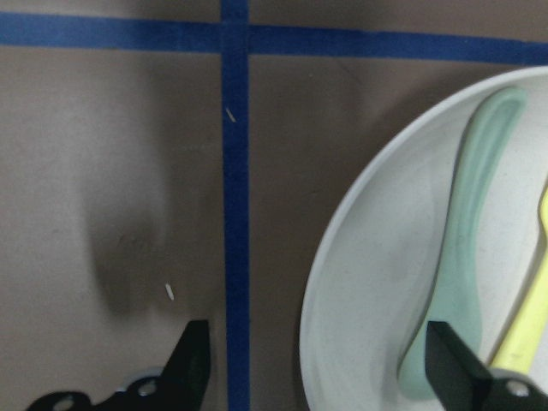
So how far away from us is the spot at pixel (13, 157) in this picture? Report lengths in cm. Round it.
14

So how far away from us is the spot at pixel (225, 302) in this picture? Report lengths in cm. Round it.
17

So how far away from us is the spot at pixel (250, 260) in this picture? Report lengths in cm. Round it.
17

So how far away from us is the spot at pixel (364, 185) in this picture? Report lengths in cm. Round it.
16

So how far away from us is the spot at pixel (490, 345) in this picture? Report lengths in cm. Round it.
21

